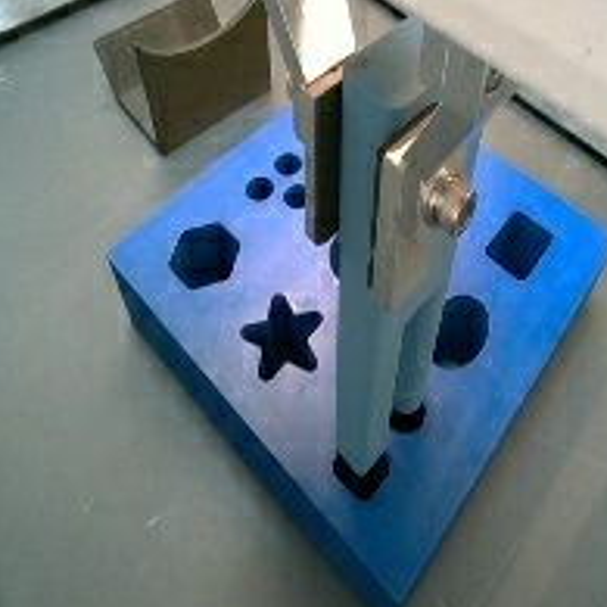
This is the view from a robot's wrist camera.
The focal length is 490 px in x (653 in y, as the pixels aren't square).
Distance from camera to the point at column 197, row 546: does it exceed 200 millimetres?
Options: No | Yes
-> Yes
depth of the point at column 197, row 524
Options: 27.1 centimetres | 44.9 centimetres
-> 27.1 centimetres
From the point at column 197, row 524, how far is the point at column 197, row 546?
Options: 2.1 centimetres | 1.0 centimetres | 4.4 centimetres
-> 1.0 centimetres
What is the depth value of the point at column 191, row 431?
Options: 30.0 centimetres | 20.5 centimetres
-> 30.0 centimetres
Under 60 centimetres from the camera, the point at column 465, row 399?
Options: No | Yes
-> Yes
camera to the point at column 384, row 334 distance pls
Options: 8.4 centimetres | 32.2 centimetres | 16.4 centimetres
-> 16.4 centimetres
